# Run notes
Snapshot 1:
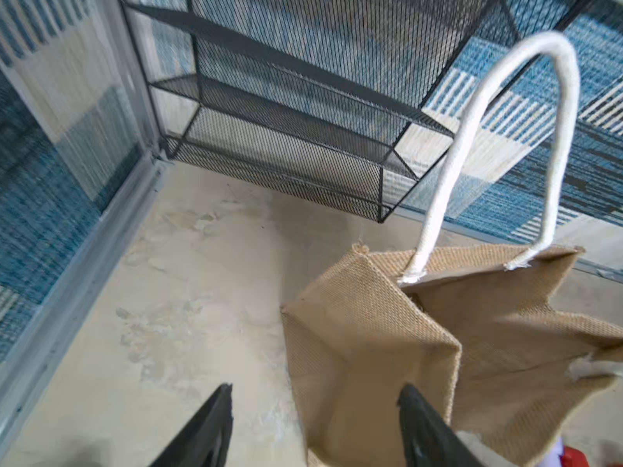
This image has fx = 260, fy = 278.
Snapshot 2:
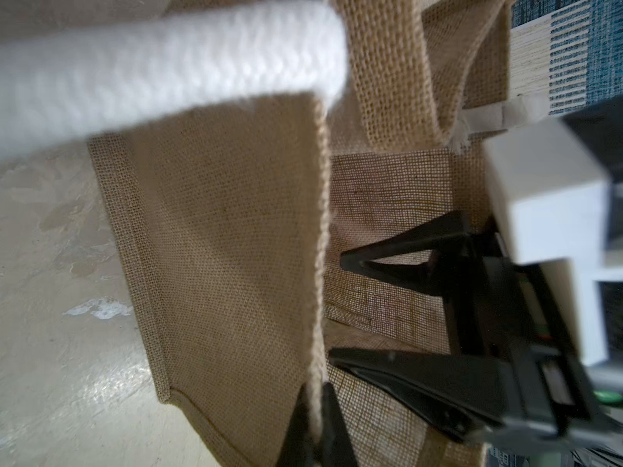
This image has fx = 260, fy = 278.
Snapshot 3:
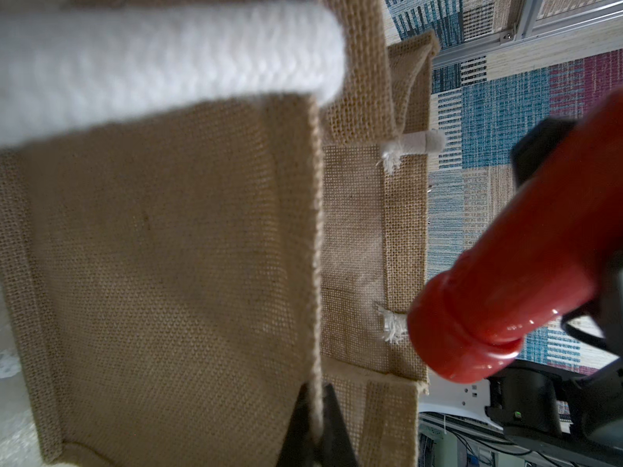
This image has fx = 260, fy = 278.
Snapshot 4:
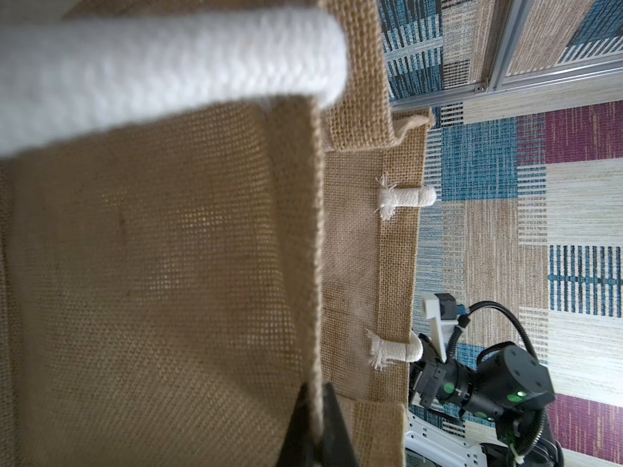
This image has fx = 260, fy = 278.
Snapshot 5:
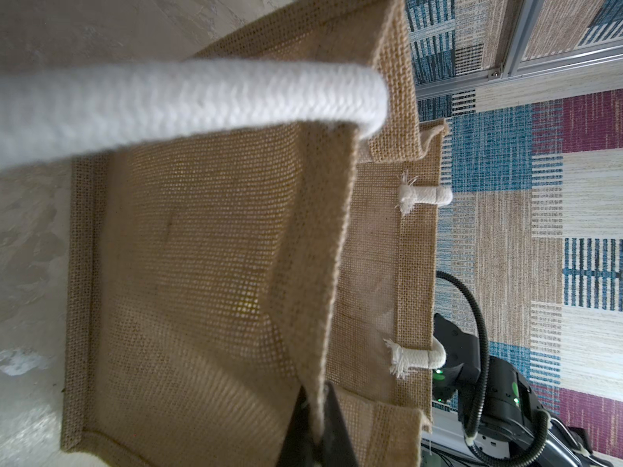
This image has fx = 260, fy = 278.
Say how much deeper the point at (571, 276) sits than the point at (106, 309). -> 437 mm
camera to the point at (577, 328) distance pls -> 628 mm
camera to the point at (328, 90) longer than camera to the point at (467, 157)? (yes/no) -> No
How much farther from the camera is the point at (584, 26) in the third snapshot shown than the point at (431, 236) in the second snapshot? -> 405 mm
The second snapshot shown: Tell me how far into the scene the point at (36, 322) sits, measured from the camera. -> 197 mm
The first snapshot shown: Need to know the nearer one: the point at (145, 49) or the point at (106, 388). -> The point at (106, 388)
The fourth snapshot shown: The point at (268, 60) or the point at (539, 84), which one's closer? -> The point at (268, 60)
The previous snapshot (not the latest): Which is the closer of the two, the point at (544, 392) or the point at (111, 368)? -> The point at (111, 368)
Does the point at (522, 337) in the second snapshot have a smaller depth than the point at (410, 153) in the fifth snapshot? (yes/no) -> Yes
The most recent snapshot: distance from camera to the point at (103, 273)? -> 205 mm
